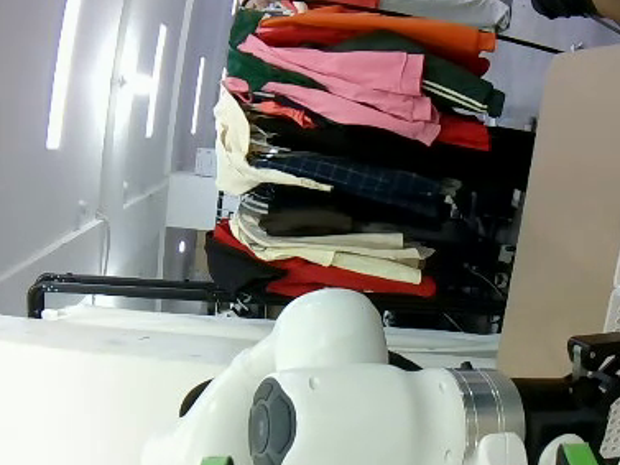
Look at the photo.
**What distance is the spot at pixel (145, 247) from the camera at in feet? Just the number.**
17.6

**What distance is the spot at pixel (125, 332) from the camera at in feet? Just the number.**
6.9

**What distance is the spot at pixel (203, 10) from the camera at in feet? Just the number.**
20.2

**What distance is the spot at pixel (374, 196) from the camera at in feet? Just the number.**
6.4

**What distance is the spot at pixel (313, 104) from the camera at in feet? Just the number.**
6.1

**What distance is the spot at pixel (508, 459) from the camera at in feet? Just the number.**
1.2

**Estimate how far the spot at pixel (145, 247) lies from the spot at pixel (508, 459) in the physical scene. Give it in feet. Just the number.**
17.3

